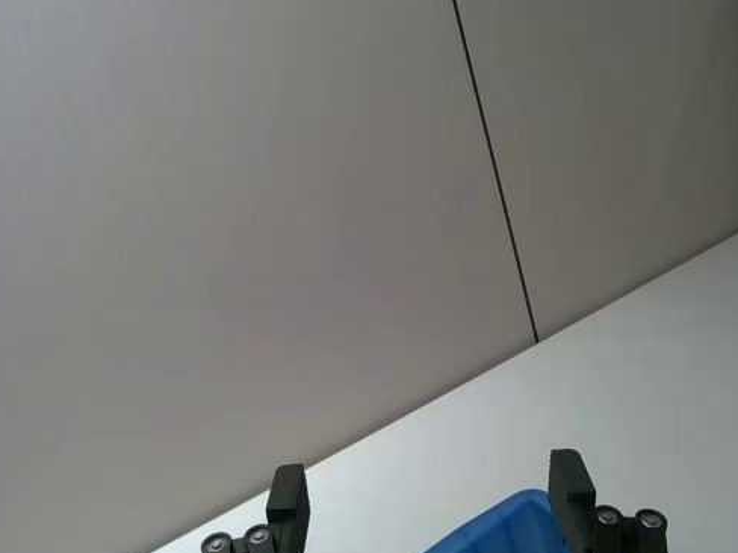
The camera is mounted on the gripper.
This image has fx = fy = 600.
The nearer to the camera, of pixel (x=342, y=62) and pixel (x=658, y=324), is pixel (x=342, y=62).
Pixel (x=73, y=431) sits 18 in from the camera.
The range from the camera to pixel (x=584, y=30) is 24 in.
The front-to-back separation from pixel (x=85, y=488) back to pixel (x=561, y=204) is 6 in.
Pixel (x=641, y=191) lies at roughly 27 in from the camera.
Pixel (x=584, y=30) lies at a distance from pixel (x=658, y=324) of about 12 in.
